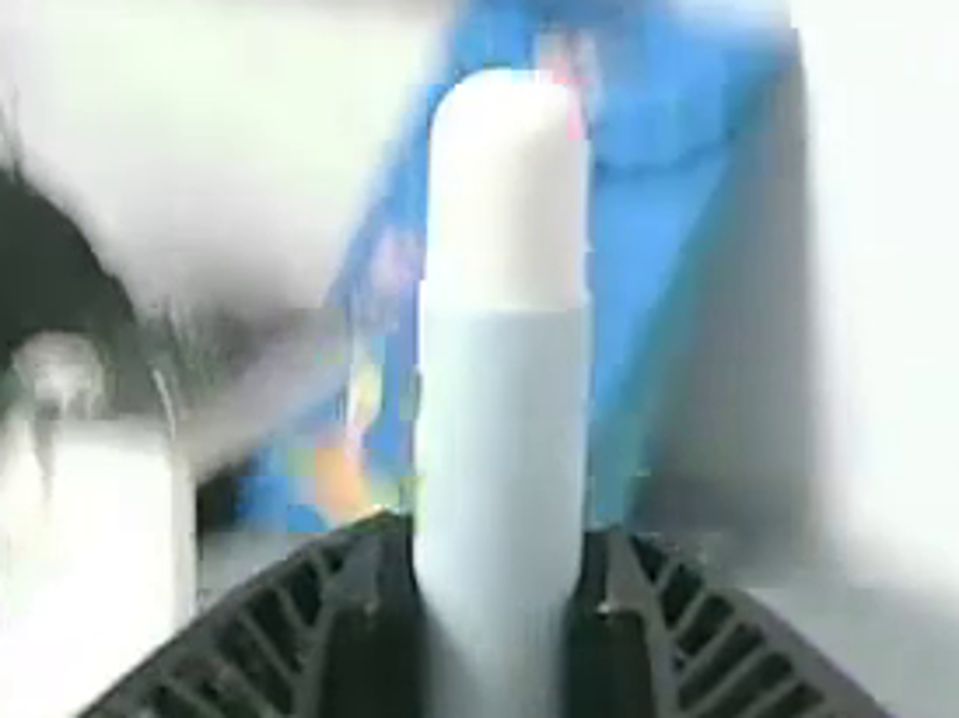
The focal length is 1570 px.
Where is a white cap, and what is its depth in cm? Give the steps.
Location: (509, 155)
Opposite edges: (505, 71), (505, 309)
Size in pixels = 309 − 71 = 238 px
Physical size ≈ 1.8 cm
Distance = focal length × physical size / size in pixels = 1570 × 1.8 / 238 = 11.9 cm
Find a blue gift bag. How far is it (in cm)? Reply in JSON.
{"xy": [673, 78], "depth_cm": 66.2}
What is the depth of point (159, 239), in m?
1.190
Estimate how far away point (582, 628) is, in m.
0.122
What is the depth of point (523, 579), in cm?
12.2
